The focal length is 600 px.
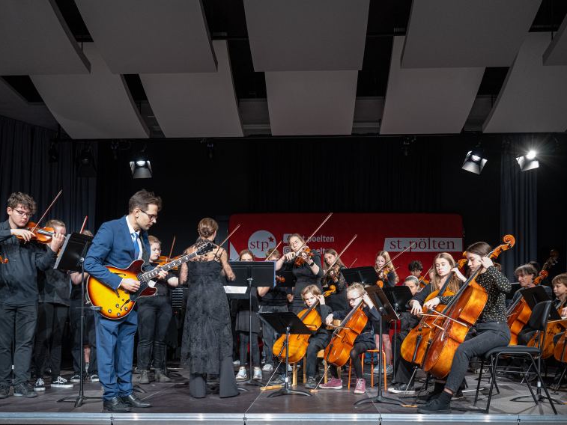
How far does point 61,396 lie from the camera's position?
544 centimetres

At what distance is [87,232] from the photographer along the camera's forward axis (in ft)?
20.7

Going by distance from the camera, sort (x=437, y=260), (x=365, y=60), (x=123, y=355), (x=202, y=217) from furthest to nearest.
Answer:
(x=202, y=217) > (x=365, y=60) > (x=437, y=260) > (x=123, y=355)

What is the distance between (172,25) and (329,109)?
266 centimetres

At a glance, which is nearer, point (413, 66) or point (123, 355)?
point (123, 355)

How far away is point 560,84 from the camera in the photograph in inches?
303

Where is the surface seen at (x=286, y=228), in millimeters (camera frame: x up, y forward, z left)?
(-279, 10473, -51)

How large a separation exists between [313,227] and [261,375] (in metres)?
4.12

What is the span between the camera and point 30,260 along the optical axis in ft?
17.9

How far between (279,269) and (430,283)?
69.5 inches

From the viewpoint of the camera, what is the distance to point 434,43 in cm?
661

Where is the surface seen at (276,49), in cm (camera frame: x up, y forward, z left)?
(180, 669, 8)

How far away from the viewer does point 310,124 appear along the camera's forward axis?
8583mm

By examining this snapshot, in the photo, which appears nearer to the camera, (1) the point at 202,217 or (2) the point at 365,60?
(2) the point at 365,60

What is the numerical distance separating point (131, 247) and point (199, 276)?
0.96 meters

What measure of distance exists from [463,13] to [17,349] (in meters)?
5.40

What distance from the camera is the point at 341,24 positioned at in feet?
20.9

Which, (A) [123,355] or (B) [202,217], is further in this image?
(B) [202,217]

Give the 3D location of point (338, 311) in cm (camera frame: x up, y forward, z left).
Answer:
(-111, 680, -61)

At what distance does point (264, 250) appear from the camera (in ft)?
34.1

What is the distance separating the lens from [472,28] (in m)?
6.44

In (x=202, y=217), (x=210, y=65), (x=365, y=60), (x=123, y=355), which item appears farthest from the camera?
(x=202, y=217)

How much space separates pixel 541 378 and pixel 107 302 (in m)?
3.41
